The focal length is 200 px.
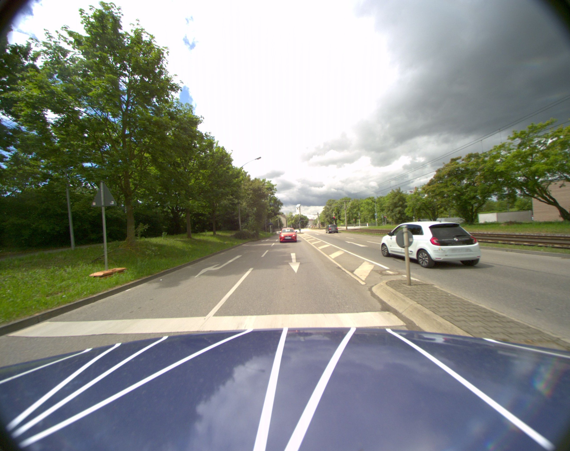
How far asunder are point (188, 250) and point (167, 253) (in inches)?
65.5

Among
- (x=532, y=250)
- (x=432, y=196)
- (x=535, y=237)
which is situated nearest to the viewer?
(x=532, y=250)

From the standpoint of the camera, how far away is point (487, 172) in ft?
62.7

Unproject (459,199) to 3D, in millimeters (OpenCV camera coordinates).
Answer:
(19751, -3214, 22774)

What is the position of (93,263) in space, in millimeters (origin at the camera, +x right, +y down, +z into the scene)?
(-7002, 1297, 7259)

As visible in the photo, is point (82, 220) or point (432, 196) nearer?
point (82, 220)

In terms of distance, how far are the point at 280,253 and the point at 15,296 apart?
1000 centimetres

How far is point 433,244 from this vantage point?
615 centimetres

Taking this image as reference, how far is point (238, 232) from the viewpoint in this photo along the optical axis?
2433 cm

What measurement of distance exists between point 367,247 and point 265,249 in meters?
7.37

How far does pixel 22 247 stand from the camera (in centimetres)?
1155

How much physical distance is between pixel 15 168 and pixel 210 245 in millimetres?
12562

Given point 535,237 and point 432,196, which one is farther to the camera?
point 432,196

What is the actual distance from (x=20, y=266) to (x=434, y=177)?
3535 centimetres

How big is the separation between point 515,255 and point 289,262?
961cm

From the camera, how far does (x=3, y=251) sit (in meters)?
10.5

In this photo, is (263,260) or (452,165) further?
(452,165)

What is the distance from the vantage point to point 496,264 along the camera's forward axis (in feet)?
17.5

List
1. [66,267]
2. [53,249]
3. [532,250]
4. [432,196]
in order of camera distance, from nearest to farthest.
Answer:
[66,267]
[532,250]
[53,249]
[432,196]

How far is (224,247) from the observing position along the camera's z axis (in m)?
15.9

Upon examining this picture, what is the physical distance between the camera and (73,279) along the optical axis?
5963 millimetres

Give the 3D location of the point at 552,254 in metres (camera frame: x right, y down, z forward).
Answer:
(10.08, 1.02, 7.58)

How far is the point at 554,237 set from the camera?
13.0 m
